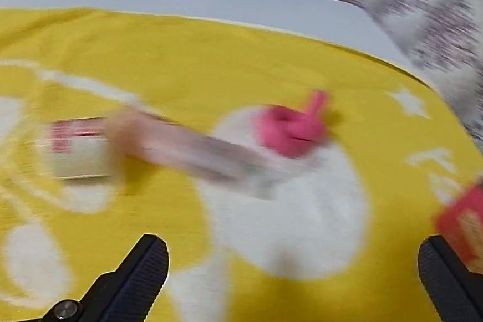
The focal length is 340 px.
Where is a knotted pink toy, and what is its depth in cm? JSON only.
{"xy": [296, 126], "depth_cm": 26.6}
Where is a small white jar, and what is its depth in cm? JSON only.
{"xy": [77, 150], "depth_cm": 16.8}
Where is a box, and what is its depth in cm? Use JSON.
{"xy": [481, 240], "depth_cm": 23.3}
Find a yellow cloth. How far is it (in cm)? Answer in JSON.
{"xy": [233, 308], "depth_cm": 17.5}
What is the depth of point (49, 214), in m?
0.164
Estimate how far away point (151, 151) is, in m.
0.218
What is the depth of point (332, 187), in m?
0.268
